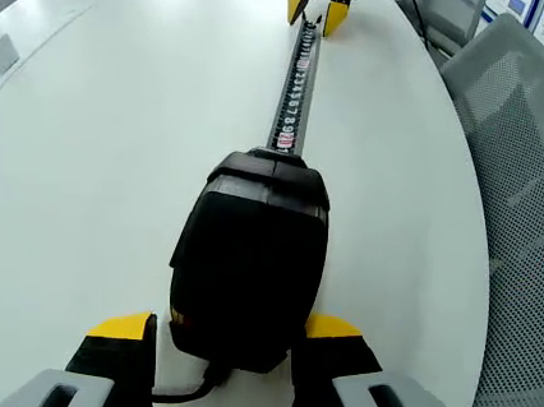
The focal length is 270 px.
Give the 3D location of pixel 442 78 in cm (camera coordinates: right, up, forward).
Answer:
(25.2, 17.1, 30.0)

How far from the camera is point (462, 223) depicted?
192 mm

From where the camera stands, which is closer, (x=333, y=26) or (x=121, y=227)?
(x=121, y=227)

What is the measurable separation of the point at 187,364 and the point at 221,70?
0.786 feet

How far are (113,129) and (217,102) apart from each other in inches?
3.54

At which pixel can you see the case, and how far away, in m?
(252,264), 0.065 m

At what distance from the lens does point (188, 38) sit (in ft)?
0.839

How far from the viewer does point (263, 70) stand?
0.778 feet

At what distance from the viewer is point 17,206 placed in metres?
0.140

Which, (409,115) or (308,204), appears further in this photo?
(409,115)

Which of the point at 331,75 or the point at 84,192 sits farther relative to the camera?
the point at 331,75

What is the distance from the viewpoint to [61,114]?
0.186 metres

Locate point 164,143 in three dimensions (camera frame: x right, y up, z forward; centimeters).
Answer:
(-7.9, 4.4, 18.5)

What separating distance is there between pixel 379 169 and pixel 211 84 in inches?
6.29

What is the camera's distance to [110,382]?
54 mm

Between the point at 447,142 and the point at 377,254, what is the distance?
161 mm

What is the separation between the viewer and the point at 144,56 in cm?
23.4

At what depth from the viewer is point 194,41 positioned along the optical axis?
253mm
